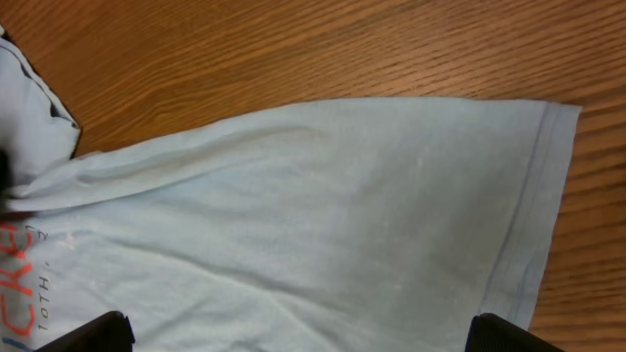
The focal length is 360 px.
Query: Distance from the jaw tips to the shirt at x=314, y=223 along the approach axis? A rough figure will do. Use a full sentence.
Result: Counting only the direction the gripper points, the shirt at x=314, y=223 is ahead of the jaw tips by 160mm.
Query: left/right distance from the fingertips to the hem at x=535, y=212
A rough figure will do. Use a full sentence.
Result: The side offset from the fingertips to the hem at x=535, y=212 works out to 138mm to the right.
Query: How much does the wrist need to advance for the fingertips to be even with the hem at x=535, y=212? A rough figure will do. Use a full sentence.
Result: Projected onto the approach axis, the distance from the fingertips to the hem at x=535, y=212 comes to 117mm.
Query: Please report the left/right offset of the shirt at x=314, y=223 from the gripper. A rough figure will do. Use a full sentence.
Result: Lining my fingers up with the shirt at x=314, y=223 takes a sideways move of 10mm to the right.
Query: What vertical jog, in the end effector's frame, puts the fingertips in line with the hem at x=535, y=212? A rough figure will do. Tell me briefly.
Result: Go 23mm down.
